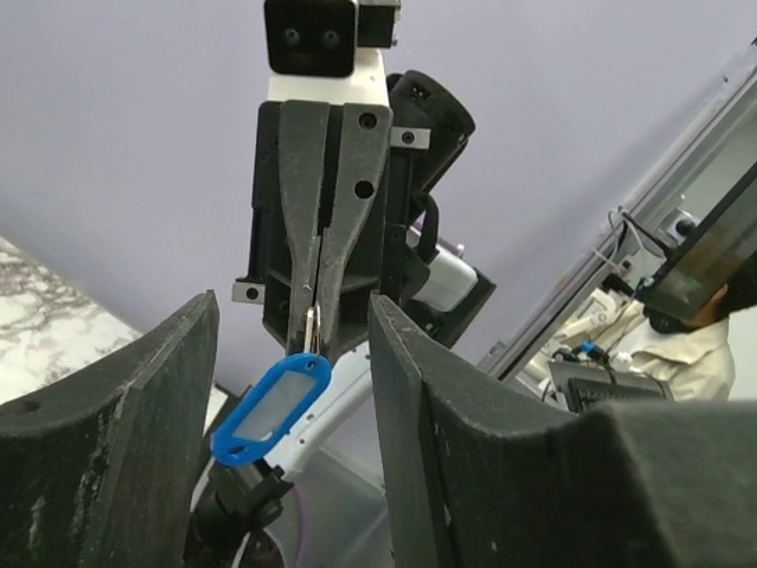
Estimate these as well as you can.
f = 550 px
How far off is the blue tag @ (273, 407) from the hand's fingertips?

1.4 inches

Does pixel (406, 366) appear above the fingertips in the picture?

no

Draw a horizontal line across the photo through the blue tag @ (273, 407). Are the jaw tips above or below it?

above

